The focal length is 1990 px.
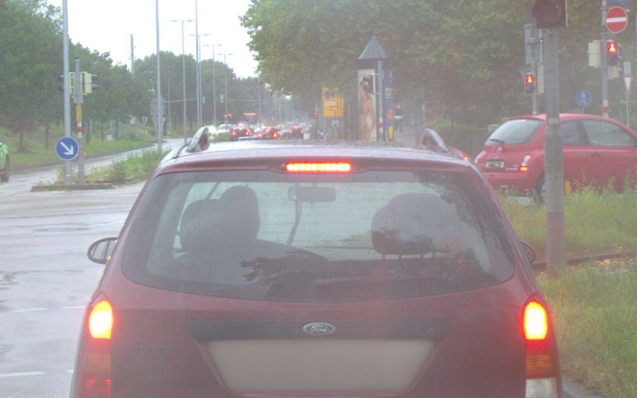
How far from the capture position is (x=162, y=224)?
6.16m

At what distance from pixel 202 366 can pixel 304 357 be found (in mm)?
316

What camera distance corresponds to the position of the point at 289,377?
6102 mm

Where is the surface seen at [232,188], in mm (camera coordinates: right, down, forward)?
(-265, -32, 6132)

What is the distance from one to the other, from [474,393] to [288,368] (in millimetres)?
574

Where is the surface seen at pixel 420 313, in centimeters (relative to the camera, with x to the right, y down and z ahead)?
(31, 35, 613)

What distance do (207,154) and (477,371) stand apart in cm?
110

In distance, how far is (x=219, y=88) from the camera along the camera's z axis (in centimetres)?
608

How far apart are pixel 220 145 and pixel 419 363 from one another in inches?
35.6

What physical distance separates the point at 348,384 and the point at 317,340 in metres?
0.17

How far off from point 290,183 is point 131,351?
0.72m

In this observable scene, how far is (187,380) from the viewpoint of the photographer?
20.2ft

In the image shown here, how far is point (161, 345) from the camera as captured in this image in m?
6.14

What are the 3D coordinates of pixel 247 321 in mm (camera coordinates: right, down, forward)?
(-218, 372, 6094)

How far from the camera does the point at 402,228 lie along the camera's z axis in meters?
6.14

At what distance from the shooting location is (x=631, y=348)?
11.4 m

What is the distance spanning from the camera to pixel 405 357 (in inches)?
240

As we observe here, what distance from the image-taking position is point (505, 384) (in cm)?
612
